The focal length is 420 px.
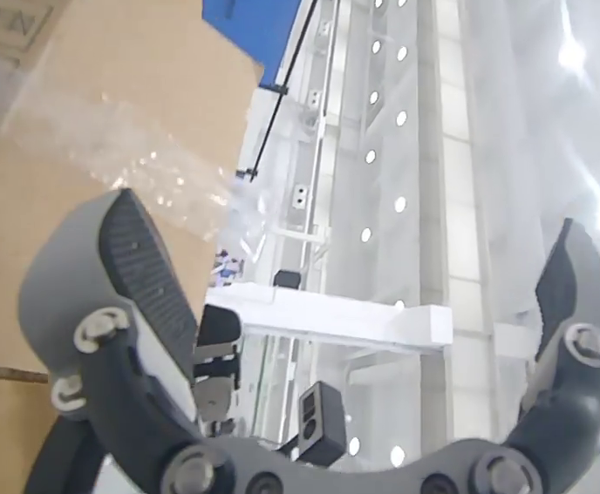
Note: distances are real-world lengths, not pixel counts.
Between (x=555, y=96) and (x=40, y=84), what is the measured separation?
6.450 meters

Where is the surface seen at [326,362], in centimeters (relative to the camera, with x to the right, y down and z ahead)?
(48.9, 201.7, 751.7)

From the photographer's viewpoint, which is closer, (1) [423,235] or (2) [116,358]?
(2) [116,358]

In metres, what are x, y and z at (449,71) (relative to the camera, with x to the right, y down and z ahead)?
(2.407, -2.842, 6.244)

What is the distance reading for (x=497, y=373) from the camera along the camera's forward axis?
5.783 metres

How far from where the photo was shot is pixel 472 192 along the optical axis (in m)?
6.149

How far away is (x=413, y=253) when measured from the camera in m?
6.405

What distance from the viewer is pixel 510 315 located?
5.804 meters

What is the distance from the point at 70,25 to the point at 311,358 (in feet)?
24.750

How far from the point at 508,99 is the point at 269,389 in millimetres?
6330

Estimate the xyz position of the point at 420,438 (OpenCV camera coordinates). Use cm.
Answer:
(173.6, 275.4, 607.5)

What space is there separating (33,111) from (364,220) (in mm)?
7170

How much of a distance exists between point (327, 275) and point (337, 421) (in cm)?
683.5

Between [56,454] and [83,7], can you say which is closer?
[56,454]

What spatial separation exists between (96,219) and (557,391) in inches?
4.00

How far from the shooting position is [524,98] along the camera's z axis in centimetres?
565.4

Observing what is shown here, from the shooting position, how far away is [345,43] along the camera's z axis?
7.388 meters

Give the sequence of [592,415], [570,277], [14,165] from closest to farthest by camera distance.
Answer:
[592,415]
[570,277]
[14,165]

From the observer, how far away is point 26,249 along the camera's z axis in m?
0.184

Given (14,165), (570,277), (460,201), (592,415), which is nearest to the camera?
(592,415)

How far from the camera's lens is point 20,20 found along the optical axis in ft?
0.675

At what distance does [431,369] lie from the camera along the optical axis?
6130 millimetres
